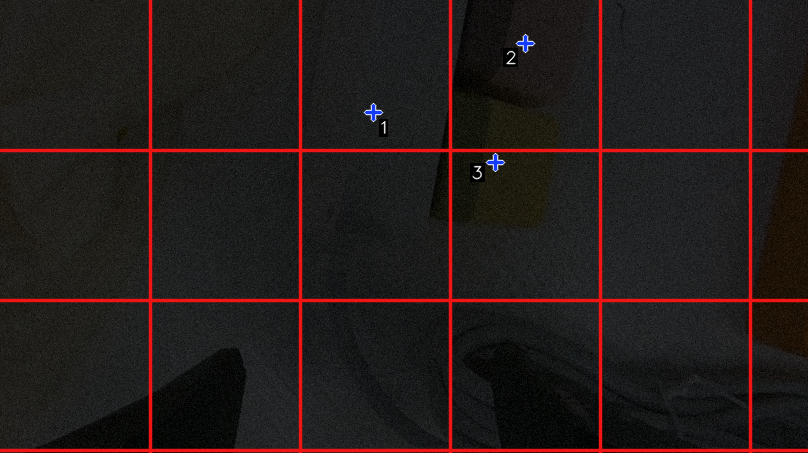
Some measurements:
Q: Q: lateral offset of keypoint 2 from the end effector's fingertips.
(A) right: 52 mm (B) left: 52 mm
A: (A)
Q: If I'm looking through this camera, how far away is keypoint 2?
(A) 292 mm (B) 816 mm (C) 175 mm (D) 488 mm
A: (C)
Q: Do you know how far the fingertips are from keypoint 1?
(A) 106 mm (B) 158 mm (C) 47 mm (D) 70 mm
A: (D)
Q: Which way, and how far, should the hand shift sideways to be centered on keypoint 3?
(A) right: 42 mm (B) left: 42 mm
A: (A)
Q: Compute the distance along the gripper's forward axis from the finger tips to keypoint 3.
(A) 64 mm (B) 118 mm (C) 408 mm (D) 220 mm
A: (A)
